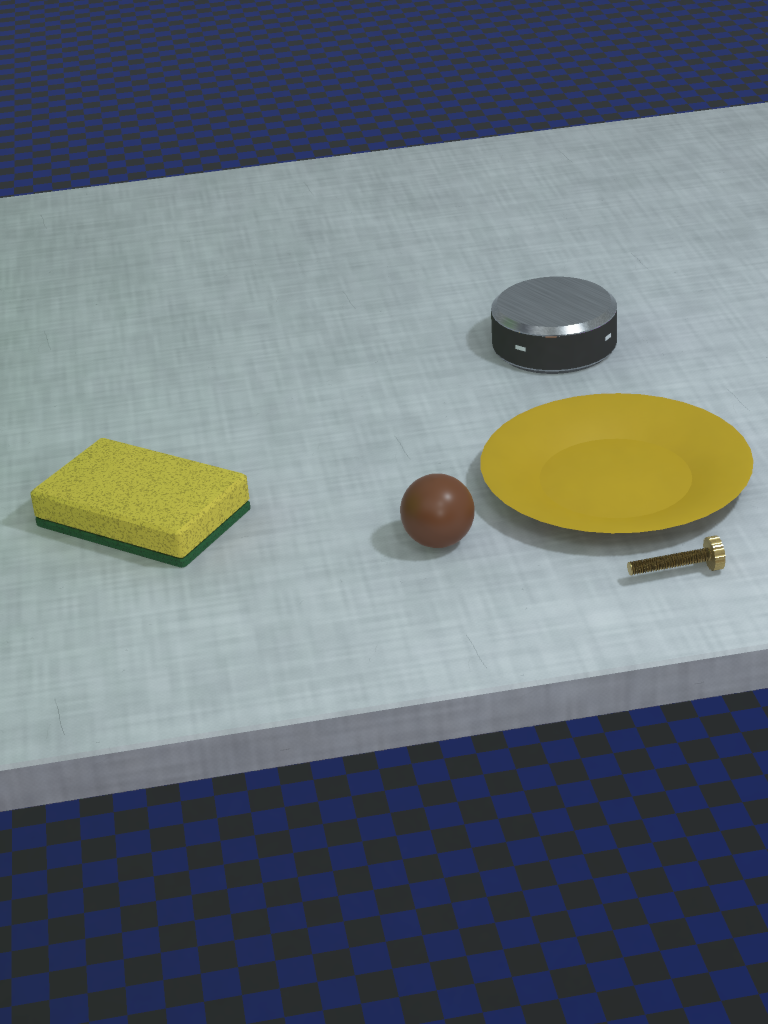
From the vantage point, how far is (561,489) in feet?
3.552

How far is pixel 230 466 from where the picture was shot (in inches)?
44.80

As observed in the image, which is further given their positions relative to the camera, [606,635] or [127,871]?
[127,871]

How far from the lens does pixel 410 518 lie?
3.363ft

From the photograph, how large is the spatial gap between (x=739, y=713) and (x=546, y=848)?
283mm

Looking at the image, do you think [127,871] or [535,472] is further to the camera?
[127,871]

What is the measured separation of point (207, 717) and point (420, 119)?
8.531ft

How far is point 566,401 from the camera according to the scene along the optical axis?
114.7 centimetres

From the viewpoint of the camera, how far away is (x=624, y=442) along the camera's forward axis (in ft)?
3.688

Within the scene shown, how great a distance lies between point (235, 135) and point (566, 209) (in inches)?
80.01

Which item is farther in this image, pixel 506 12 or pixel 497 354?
pixel 506 12

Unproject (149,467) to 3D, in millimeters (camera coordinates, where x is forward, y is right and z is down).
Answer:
(1094, -141, -27)

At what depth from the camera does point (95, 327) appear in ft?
4.320

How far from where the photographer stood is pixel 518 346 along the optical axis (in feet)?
3.962

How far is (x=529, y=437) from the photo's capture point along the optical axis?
3.679 ft

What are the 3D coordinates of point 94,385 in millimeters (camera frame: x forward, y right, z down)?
(1241, -198, -87)

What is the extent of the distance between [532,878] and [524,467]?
2.298ft
